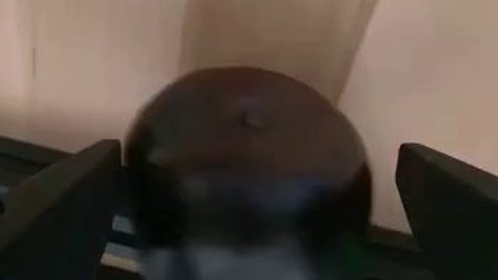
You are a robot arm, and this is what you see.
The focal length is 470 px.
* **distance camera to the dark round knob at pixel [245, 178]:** 97 millimetres
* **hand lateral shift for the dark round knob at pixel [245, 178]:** 6 millimetres left
